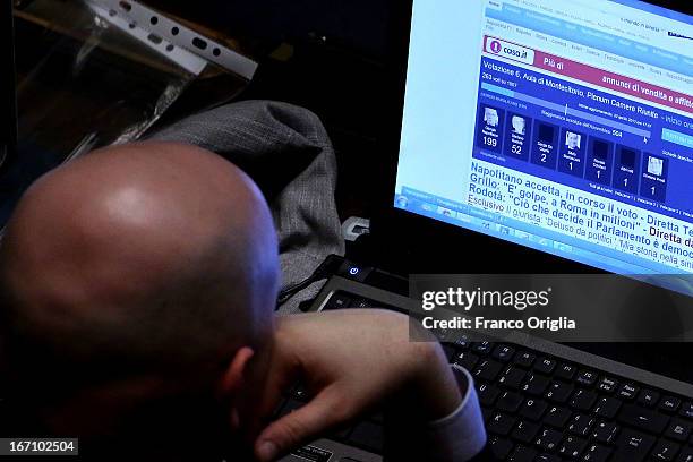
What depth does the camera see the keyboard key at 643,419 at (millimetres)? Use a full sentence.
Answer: From where the picture was taken, the keyboard key at 643,419 is about 1651 millimetres away.
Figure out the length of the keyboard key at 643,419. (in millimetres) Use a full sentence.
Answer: Physically, the keyboard key at 643,419 is about 38 millimetres in length.
